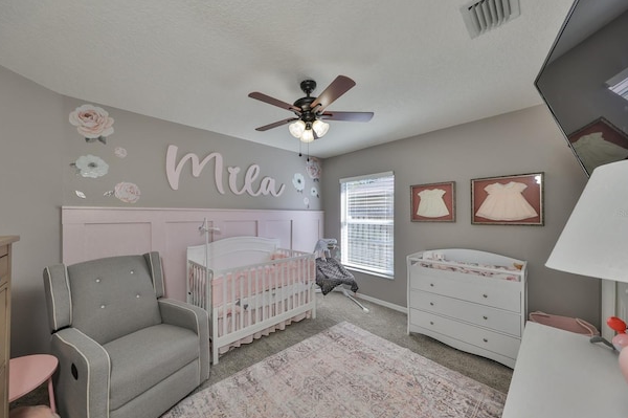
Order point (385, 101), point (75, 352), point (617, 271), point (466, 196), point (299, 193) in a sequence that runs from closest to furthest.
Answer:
point (617, 271) → point (75, 352) → point (385, 101) → point (466, 196) → point (299, 193)

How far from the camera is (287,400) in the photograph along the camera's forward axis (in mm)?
1633

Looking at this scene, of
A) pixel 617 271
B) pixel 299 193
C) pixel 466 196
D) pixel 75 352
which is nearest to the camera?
pixel 617 271

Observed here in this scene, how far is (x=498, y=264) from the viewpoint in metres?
2.33

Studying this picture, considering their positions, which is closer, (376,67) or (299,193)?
(376,67)

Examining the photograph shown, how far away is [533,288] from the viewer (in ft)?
7.14

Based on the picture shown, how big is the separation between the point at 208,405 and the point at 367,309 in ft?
6.90

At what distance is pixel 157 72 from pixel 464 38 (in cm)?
199

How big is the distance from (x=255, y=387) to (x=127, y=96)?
8.41 ft

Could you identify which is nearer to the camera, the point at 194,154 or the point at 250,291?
the point at 250,291

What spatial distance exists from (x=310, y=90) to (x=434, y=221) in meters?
2.10

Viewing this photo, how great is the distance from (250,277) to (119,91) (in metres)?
1.91

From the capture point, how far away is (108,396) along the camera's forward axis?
4.18ft

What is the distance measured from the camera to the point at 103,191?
7.47 ft

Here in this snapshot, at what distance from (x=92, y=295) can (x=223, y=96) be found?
5.82 feet

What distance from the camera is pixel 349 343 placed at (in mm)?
2334

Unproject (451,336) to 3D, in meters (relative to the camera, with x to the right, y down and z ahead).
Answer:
(1.31, 1.22, 2.21)

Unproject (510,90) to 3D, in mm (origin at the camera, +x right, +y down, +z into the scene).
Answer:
(1599, -959, 1914)

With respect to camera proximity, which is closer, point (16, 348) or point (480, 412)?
point (480, 412)

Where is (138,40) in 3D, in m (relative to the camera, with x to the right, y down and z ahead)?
(-1.00, -0.97, 1.42)

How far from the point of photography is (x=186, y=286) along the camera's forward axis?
2.66 metres

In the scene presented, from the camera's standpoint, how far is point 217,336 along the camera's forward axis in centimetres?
208

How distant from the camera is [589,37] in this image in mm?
997
